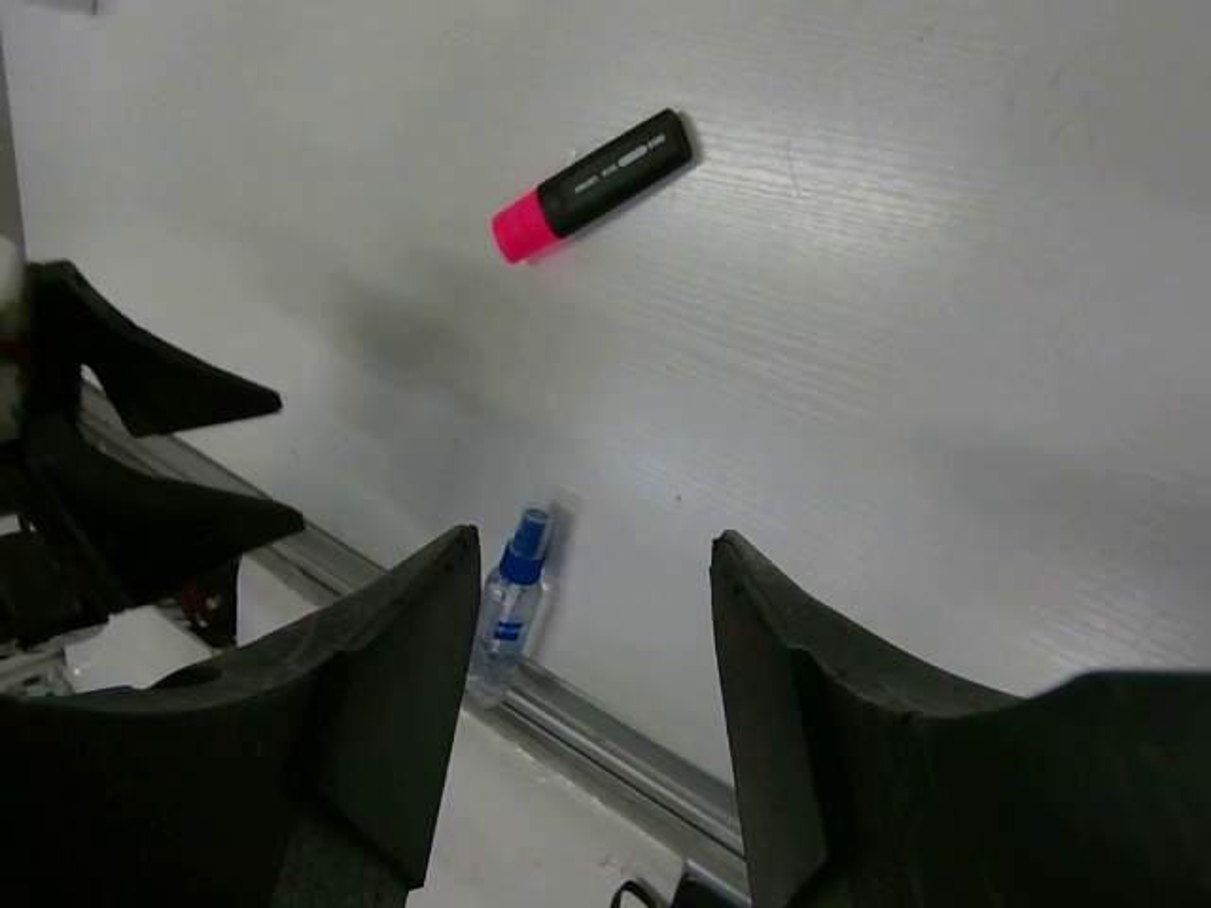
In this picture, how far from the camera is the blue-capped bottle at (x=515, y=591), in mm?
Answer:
About 394 mm.
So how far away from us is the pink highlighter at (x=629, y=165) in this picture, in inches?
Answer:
12.4 in from the camera.
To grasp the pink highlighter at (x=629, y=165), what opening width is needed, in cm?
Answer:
2.5 cm wide.
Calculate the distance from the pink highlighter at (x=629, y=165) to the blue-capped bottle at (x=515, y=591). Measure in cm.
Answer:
Roughly 22.0 cm.
